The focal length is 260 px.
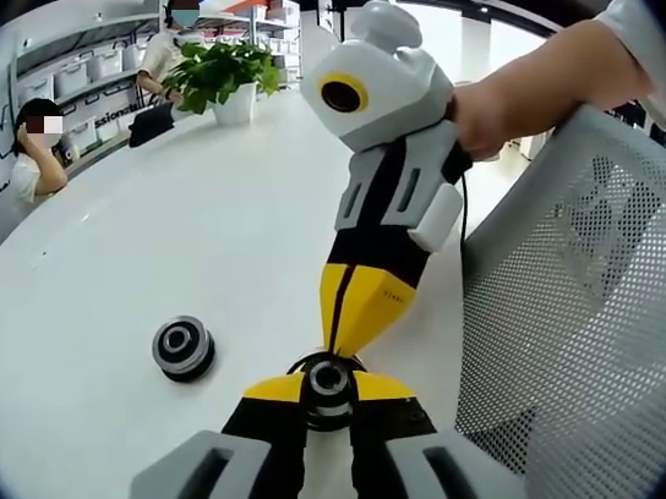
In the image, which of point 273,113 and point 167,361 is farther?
point 273,113

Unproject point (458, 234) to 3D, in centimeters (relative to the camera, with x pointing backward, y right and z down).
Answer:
(-24.7, 13.0, -1.7)

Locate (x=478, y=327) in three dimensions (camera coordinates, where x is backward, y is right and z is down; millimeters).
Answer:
(-175, 114, 61)

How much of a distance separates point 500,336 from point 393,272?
11.3 cm

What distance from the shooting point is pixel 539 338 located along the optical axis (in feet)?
0.397

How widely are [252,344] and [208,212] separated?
0.195 m

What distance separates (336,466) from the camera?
3.81 inches

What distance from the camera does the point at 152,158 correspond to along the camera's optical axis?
534 mm

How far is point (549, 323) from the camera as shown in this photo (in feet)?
0.391

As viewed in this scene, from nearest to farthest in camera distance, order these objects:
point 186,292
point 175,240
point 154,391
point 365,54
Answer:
point 365,54, point 154,391, point 186,292, point 175,240

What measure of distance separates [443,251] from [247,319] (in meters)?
0.178

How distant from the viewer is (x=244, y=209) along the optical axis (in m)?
0.286

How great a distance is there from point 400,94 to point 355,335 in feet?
0.395

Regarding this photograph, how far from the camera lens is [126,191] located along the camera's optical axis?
0.381 m

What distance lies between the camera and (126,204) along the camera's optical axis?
1.099 feet

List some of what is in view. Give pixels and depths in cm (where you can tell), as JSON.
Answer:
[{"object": "small metal wheel", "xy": [328, 382], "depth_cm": 12.5}, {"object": "mesh chair", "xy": [600, 327]}]

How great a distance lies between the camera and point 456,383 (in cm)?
13.1

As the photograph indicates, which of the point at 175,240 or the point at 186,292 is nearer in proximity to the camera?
the point at 186,292
